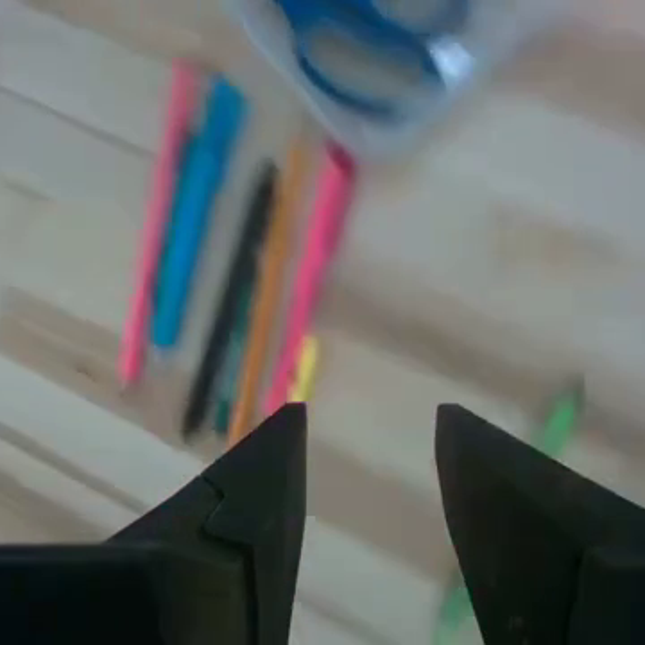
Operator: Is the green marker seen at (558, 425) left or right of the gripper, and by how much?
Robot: Approximately 0.098 metres right.
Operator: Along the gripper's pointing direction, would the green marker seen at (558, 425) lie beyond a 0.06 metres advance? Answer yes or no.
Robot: Yes
